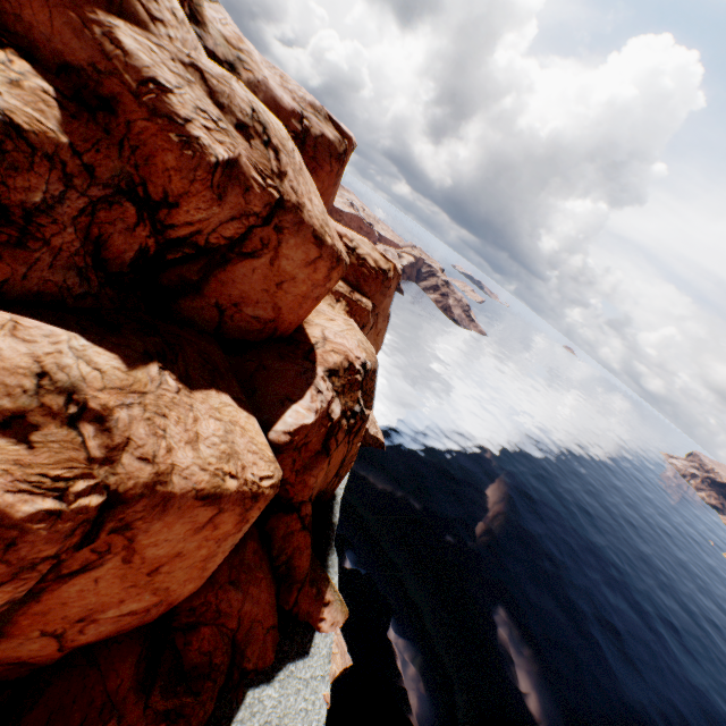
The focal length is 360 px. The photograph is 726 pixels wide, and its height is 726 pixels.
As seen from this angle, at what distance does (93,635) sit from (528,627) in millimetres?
42025

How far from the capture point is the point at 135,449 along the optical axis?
12.7 metres

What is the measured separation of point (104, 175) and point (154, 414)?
30.7 ft

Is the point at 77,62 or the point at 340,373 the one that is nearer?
the point at 77,62

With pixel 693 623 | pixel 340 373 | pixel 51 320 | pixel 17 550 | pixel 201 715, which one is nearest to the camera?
pixel 17 550

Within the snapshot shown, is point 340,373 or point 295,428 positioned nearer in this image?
point 295,428

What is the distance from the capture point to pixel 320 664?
25.2 meters

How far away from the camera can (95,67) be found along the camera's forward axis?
43.6ft

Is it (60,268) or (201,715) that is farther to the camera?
(201,715)

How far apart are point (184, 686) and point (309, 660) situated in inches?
400

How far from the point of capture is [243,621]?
20.7 metres

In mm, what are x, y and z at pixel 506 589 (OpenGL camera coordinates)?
(16788, -26477, -42469)

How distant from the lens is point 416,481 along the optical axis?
48.4 m

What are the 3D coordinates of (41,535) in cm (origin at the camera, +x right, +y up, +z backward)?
(-895, -481, -1010)

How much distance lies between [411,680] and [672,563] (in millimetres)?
83791

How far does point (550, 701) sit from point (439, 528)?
17555 mm

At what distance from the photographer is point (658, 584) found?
2643 inches

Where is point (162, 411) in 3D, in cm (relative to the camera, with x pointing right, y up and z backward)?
(-778, -187, -1411)

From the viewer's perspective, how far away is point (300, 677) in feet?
77.2

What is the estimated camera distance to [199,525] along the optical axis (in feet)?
50.0

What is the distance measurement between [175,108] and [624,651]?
230 feet

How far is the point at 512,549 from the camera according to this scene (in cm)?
4916

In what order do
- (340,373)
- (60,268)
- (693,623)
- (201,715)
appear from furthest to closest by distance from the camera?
(693,623), (340,373), (201,715), (60,268)
